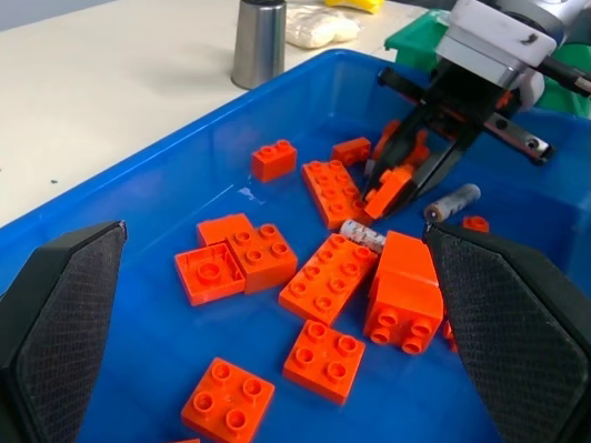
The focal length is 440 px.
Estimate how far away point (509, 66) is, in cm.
21.2
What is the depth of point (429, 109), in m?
0.280
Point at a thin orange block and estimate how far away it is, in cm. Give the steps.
Position in the image: (273, 161)
Edges: (251, 170), (296, 151)
Size in the image = sqrt((296 - 251)^2 + (170 - 151)^2) = 49 px
Actual size ≈ 3.5 cm
Depth = focal length * actual size / size in the image = 440 * 3.5 / 49 = 31.4 cm
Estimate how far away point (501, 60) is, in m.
0.214
